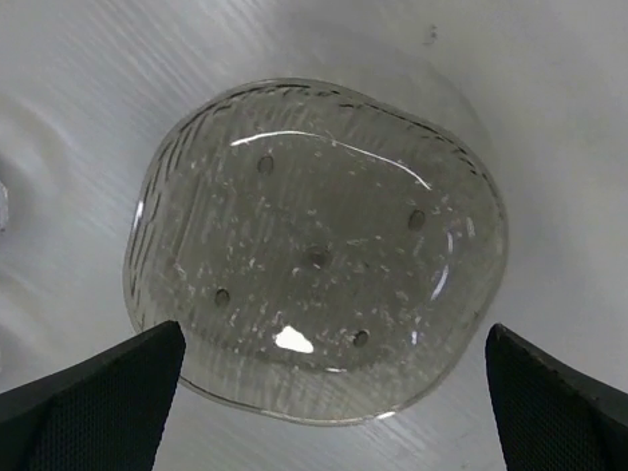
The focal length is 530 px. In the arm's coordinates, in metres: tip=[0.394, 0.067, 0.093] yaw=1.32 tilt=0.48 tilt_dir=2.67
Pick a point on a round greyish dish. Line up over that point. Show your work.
Round greyish dish: pixel (318, 234)
Where the gripper would land: (318, 236)
Offset right in the image ≈ 0.000 m
Offset up in the image ≈ 0.001 m
Image right, in the arm's axes = (cos(yaw), sin(yaw)) = (cos(1.32), sin(1.32)) = (0.248, 0.969)
Image up, in the arm's axes = (-sin(yaw), cos(yaw)) = (-0.969, 0.248)
Move = offset right × image right + offset up × image up = 0.000 × (0.248, 0.969) + 0.001 × (-0.969, 0.248) = (-0.001, 0.000) m
Target = tip + move = (0.394, 0.067) + (-0.001, 0.000) = (0.393, 0.067) m
Distance to move = √((-0.001)² + 0.000²) = 0.001 m
Lined up before moving (within 0.02 m)? 0.001 < 0.02, so yes
